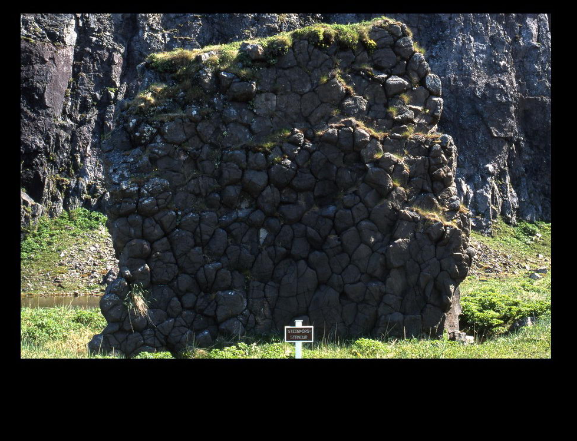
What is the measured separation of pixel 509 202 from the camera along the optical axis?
47688 mm

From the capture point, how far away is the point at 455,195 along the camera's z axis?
13.2 metres

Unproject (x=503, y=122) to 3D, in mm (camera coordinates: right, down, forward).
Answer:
(18562, -8441, 49061)

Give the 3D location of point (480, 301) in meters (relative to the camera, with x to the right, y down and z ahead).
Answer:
(5.46, 2.31, 16.14)

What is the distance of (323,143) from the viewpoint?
1285 cm

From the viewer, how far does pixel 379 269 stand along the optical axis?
40.7 feet

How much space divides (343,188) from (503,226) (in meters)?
37.0

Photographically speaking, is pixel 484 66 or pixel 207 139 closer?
pixel 207 139

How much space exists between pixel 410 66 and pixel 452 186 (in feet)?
9.85

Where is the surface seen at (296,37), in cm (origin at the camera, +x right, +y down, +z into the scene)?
(18, -428, 1331)

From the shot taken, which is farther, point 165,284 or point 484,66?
point 484,66

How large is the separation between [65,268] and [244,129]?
26036mm

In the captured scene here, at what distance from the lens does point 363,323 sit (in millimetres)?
12225

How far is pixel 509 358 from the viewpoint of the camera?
10.6 meters

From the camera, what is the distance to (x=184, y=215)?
12.2 meters

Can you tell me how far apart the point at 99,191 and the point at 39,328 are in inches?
1155

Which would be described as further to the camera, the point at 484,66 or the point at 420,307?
the point at 484,66

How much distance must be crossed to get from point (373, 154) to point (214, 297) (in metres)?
4.73

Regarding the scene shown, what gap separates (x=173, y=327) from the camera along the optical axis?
11.8 m

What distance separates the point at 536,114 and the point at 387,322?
44789mm

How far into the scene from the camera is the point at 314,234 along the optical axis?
1248 cm
